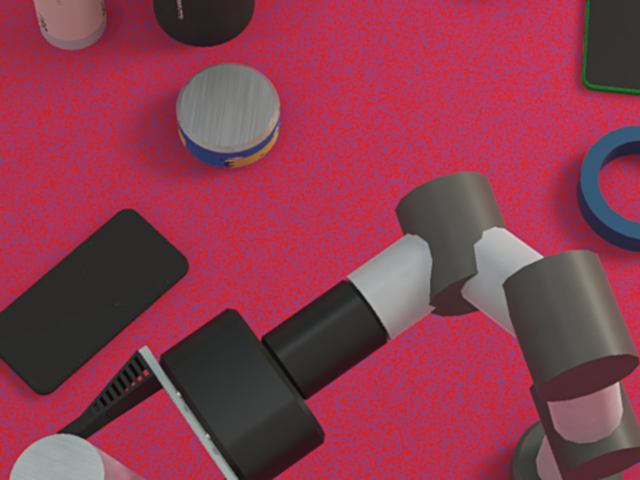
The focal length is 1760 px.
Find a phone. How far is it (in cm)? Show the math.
Location: (87, 300)
Edge pixels: (10, 366), (160, 233)
Apparent size = √((160 − 10)² + (366 − 233)²) = 200 px
Real size ≈ 16.1 cm
Distance = focal length × real size / apparent size = 1760 × 16.1 / 200 = 141.7 cm
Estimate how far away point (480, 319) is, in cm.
139.9
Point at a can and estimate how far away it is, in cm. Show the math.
Location: (228, 115)
Edge pixels: (228, 63), (228, 167)
Apparent size = 167 − 63 = 104 px
Real size ≈ 8.8 cm
Distance = focal length × real size / apparent size = 1760 × 8.8 / 104 = 148.9 cm
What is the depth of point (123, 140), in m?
1.464
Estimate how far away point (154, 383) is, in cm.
109.4
